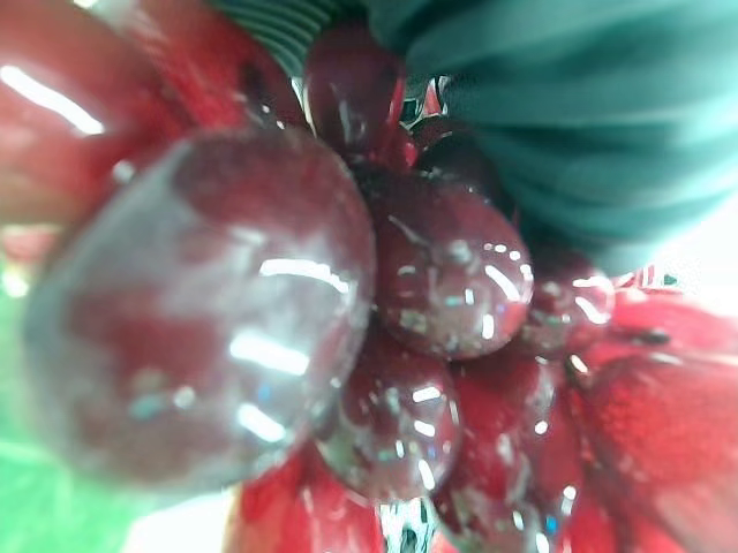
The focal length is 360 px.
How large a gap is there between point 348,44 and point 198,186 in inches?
1.63

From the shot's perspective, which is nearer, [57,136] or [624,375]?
[57,136]

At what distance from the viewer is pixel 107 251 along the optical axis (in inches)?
1.61

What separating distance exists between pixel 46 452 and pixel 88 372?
1.3 cm

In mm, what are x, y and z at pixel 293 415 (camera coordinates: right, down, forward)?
(-11, 16, 47)

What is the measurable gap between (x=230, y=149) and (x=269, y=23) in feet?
0.16

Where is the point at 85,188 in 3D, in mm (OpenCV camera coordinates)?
(-34, -13, 42)

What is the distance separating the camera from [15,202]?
39 mm

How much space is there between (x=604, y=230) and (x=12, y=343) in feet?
0.28

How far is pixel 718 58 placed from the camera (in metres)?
0.04

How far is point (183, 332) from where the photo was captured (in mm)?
41

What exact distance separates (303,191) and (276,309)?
0.62 inches

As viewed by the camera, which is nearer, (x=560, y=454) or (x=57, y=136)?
(x=57, y=136)

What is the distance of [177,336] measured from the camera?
0.04 meters

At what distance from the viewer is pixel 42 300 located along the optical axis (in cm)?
4.1

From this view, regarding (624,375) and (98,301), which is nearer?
(98,301)

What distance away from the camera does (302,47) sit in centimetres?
7.9

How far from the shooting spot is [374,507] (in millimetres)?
63

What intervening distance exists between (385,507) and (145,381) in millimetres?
44

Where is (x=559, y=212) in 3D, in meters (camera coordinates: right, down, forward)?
(0.031, -0.014, 0.061)

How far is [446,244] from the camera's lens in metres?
0.05
